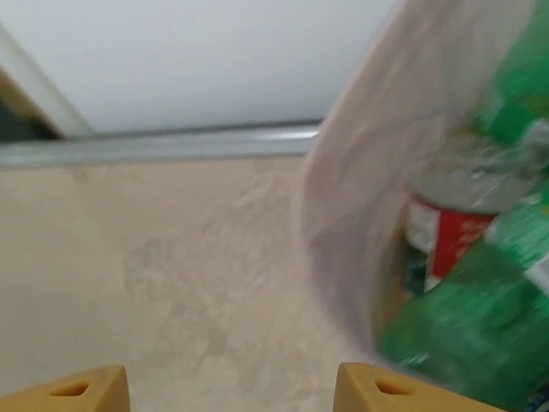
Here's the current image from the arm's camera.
The Euclidean distance from the gripper fingertips to the bin near (340, 197) is 131 mm.
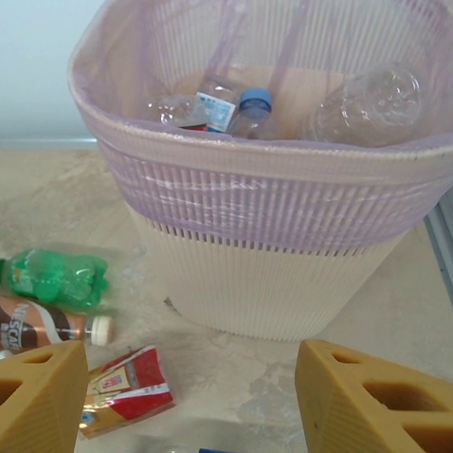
The Euclidean distance from the gripper fingertips to the green bottle near (50, 277) is 369 mm.
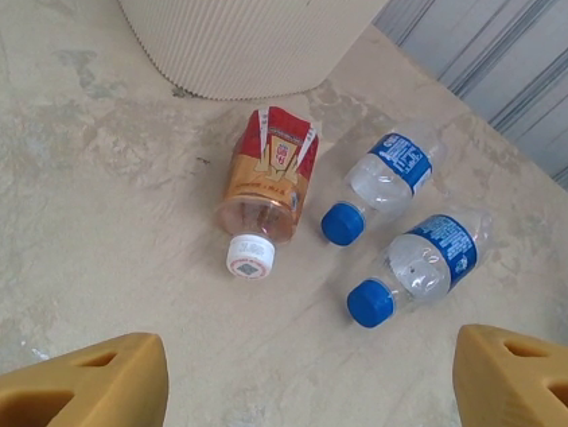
The Euclidean distance from the gripper fingertips to the red-labelled bottle near (269, 175) is 271 mm.
